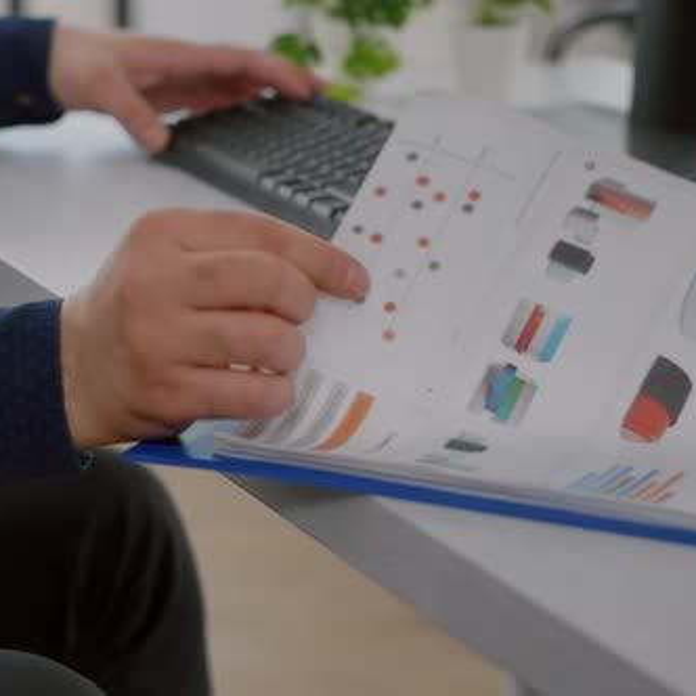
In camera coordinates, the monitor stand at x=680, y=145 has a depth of 2.00 meters.
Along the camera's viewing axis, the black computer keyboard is 1.86 meters out.
